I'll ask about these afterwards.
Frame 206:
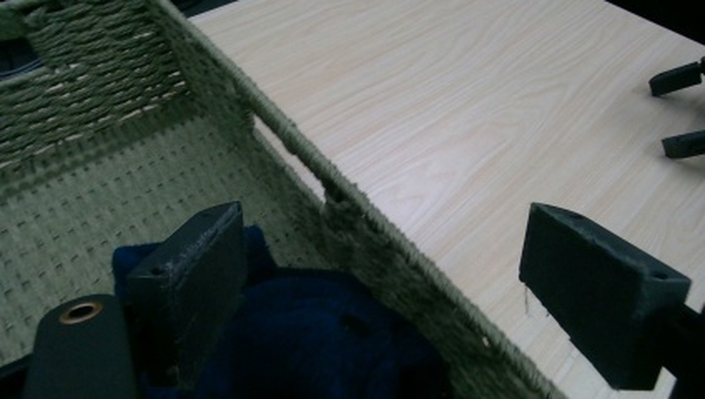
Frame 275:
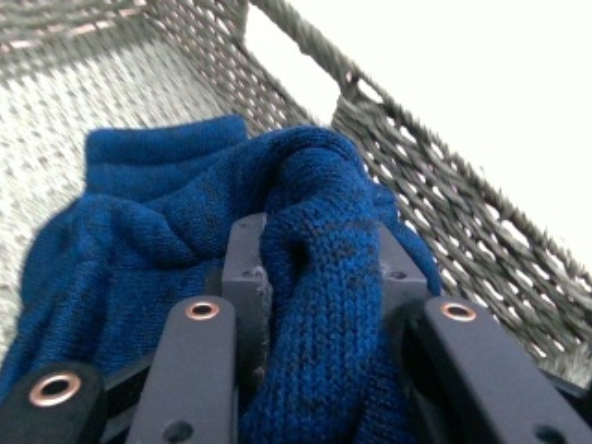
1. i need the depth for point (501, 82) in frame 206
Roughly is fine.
about 398 millimetres
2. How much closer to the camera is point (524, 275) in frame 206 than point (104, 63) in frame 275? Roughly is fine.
207 millimetres
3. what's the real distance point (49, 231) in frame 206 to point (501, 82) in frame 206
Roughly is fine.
about 439 millimetres
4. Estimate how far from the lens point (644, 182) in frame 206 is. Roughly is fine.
about 330 millimetres
